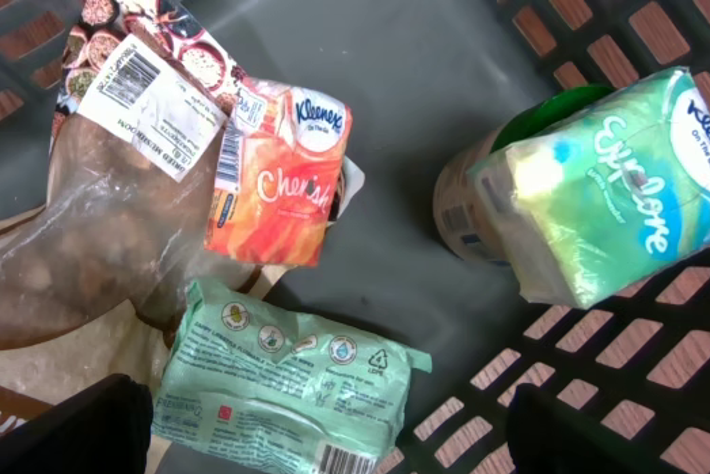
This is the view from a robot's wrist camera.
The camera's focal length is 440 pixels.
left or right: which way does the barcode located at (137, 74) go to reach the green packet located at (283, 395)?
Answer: right
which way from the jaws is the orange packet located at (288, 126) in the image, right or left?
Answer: left
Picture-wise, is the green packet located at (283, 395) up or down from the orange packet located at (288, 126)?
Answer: down
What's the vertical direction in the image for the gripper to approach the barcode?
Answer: up
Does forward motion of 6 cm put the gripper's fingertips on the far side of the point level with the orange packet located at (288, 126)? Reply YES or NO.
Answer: NO
